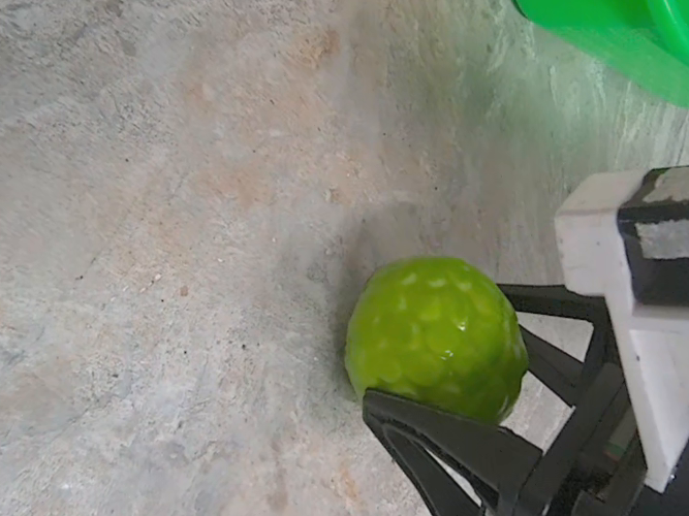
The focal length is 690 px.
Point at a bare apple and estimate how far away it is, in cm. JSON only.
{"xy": [435, 349], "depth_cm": 26.6}
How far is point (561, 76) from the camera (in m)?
0.454
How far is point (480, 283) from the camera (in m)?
0.280
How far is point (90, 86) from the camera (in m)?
0.217
